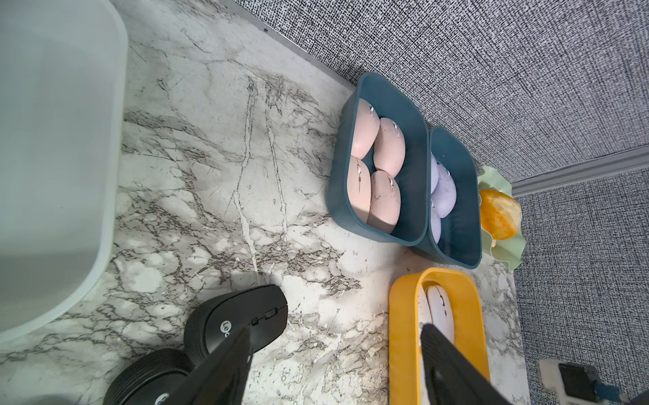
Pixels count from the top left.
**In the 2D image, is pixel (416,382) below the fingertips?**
yes

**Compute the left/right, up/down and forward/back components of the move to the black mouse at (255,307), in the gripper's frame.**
76 mm to the left, 99 mm down and 97 mm forward

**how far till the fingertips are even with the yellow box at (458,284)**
~227 mm

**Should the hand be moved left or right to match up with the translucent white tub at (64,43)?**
left

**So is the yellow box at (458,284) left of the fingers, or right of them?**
right

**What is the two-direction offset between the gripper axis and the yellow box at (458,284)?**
217 mm to the right and 199 mm down

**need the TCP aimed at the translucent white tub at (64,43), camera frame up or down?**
up

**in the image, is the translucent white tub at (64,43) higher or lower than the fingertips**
higher

